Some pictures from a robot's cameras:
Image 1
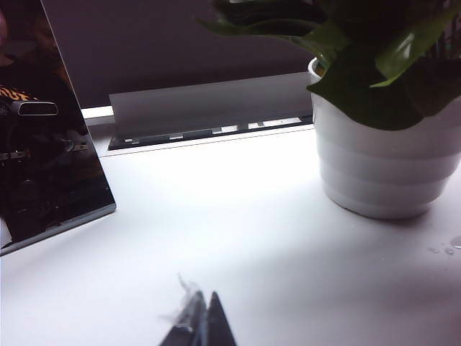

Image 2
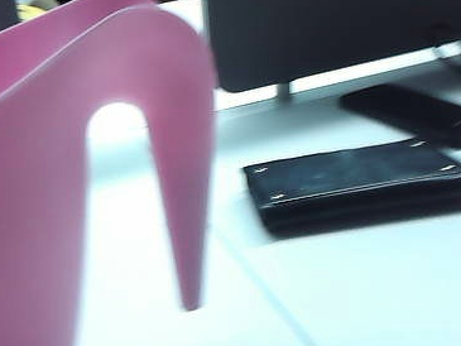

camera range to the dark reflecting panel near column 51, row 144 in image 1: 315 millimetres
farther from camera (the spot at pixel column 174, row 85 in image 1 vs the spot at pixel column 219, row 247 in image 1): The spot at pixel column 174, row 85 in image 1
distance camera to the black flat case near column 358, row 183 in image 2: 464 millimetres
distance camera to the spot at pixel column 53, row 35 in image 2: 262 millimetres
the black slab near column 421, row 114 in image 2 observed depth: 616 millimetres
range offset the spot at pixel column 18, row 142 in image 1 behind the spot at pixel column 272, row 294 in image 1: 45 millimetres
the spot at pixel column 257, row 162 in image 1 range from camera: 425 millimetres
